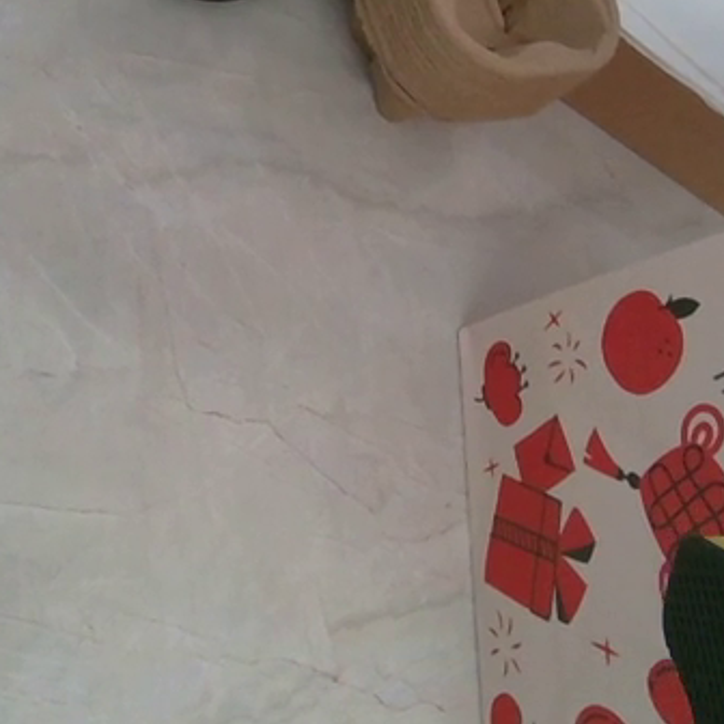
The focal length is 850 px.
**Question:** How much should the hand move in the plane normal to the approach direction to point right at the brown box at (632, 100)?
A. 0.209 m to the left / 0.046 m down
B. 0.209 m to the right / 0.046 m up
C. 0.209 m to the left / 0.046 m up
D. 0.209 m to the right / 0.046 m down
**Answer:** D

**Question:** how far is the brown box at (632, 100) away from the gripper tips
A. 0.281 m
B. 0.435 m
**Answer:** B

